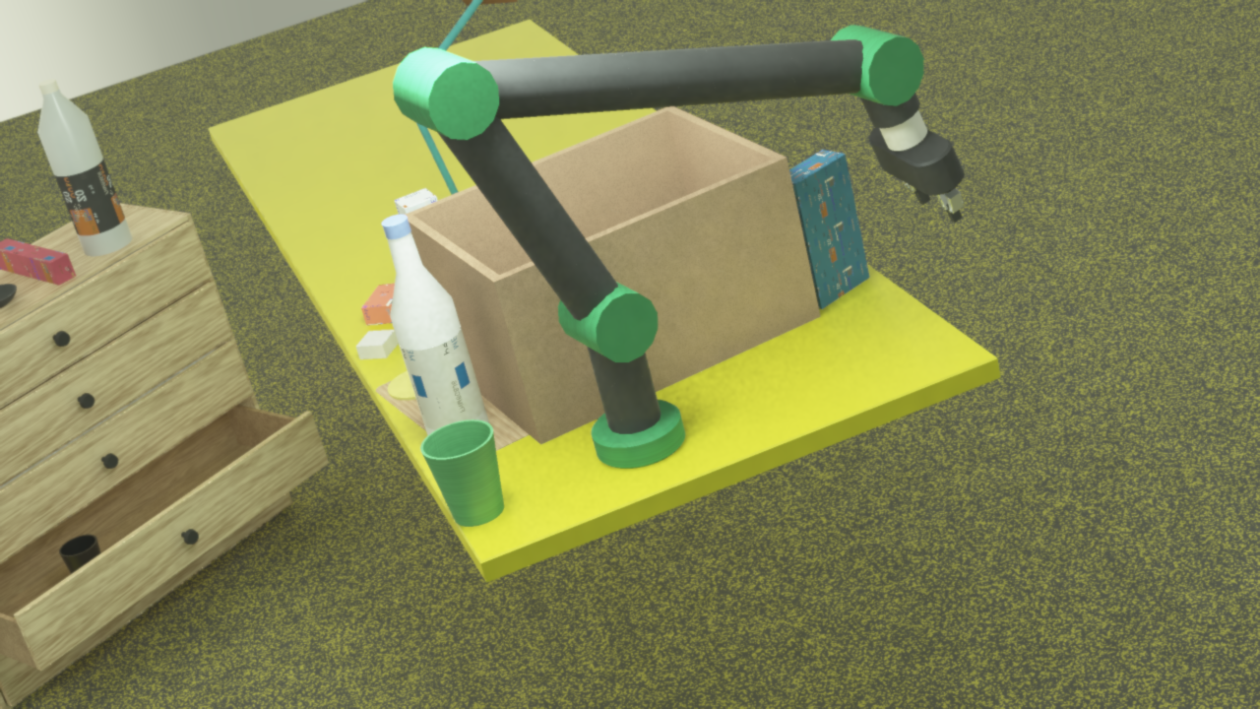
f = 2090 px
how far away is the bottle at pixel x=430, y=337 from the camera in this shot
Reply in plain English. About 245 centimeters from the camera.
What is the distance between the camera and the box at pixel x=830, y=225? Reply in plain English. I'd say 263 centimeters.
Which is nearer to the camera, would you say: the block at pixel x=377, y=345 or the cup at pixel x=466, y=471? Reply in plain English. It looks like the cup is nearer.
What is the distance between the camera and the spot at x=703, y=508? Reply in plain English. That's 366 centimeters.
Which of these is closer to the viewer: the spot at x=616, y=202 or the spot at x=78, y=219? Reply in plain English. The spot at x=616, y=202 is closer.
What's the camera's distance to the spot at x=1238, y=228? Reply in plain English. It's 413 centimeters away.
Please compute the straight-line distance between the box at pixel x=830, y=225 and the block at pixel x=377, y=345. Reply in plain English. About 64 centimeters apart.
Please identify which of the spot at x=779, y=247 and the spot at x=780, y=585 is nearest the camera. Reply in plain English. Should be the spot at x=779, y=247.
